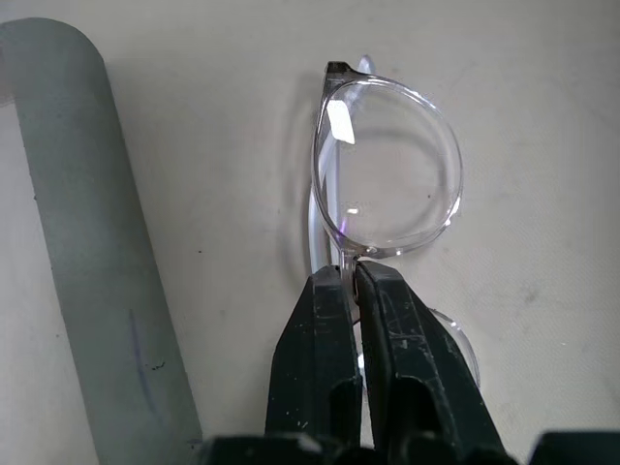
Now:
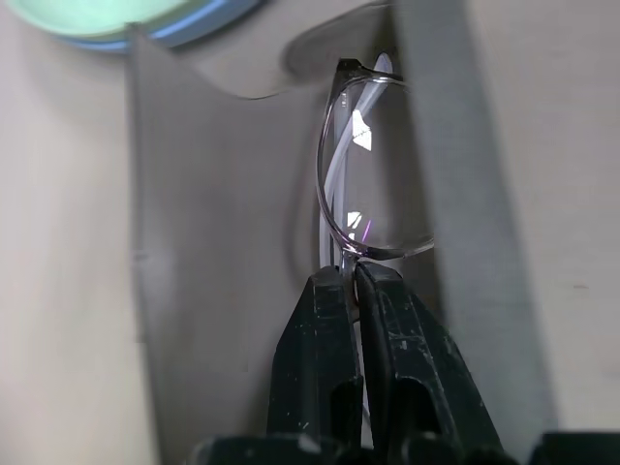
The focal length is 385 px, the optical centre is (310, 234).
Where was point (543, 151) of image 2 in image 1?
[194, 136]
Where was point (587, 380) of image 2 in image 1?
[235, 314]
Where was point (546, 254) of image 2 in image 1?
[201, 219]
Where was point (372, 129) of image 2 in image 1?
moved
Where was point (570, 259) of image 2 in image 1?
[218, 220]
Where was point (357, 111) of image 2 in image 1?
moved
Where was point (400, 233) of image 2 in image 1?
moved
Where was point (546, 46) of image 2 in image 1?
[190, 51]
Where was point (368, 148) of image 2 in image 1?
moved
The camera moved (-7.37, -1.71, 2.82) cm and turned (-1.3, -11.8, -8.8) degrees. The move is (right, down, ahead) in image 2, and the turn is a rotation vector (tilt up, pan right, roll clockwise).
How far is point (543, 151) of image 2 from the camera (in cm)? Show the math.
Match in image 1: (194, 136)
Lens distortion: small
Corrected for the turn = (194, 136) rotated by (1.3, 11.8, 8.8) degrees = (292, 120)
Parallax in x = 292 - 543 = -251 px
Pixels from centre = 292 - 310 = -18 px
Depth = (focal length * move right - pixels from centre * move ahead) / parallax = (385 * (-7.37) - (-18) * 2.82) / (-251) = (-2837.45 - (-50.76)) / (-251) = -2786.69 / (-251) = 11.1 cm
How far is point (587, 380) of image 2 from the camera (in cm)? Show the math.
Match in image 1: (235, 314)
Lens distortion: small
Corrected for the turn = (235, 314) rotated by (1.3, 11.8, 8.8) degrees = (305, 297)
Parallax in x = 305 - 587 = -282 px
Pixels from centre = 305 - 310 = -5 px
Depth = (focal length * move right - pixels from centre * move ahead) / parallax = (385 * (-7.37) - (-5) * 2.82) / (-282) = (-2837.45 - (-14.1)) / (-282) = -2823.35 / (-282) = 10.0 cm
